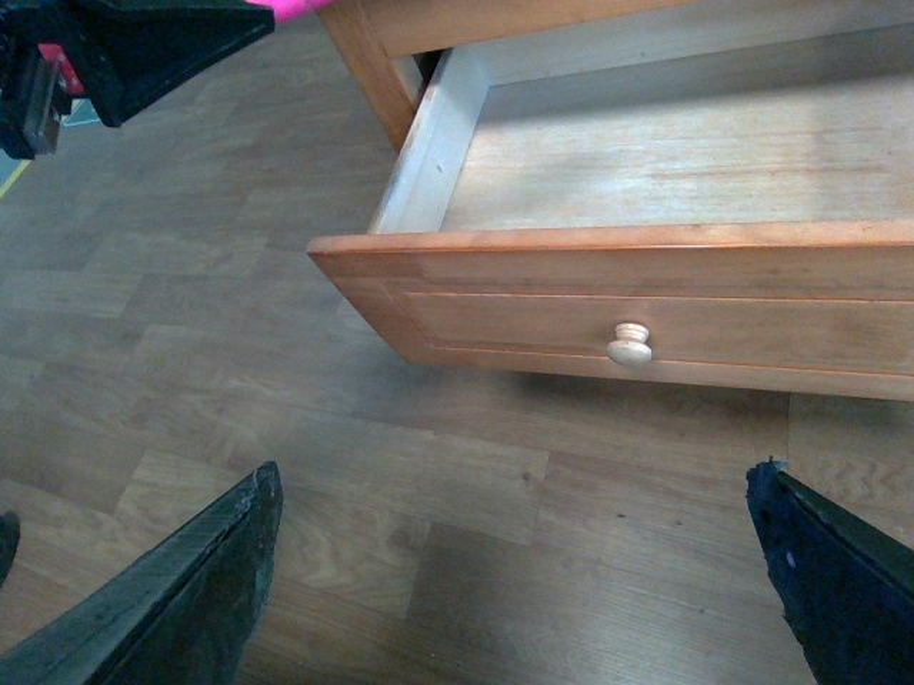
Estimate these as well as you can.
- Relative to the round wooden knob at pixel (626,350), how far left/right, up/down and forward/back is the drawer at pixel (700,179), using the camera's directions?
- Right 8.1 cm, then up 12.2 cm, then forward 9.2 cm.
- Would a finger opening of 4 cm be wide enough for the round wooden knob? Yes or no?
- Yes.
